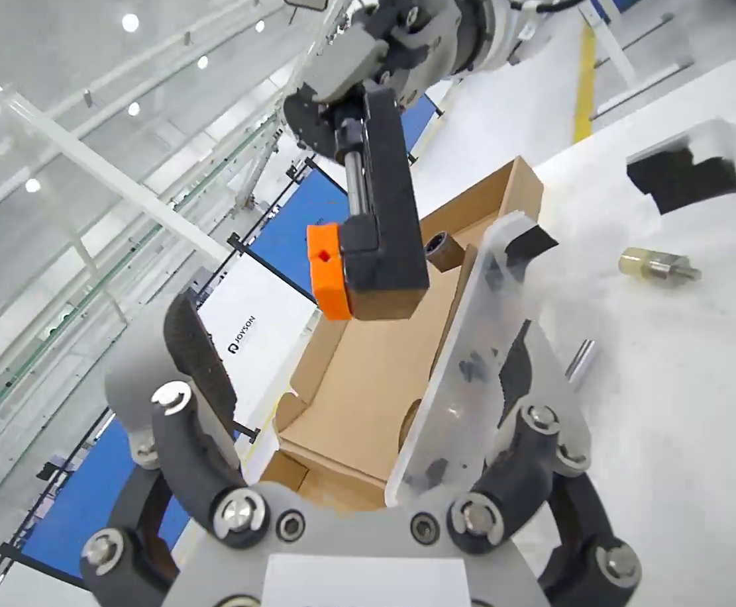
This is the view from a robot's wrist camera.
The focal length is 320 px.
[request] Please verify whether the lens is less than 6 inches from the small metal fitting located at (660,267). True or false?
[reply] false
[request] From the camera's point of view, is the steel pin located at (581,361) or the spot at (362,425) farther away?
[reply] the spot at (362,425)
[request] What depth would a depth sensor at the camera report for the spot at (681,204) (inches)?
[reply] 9.5 inches
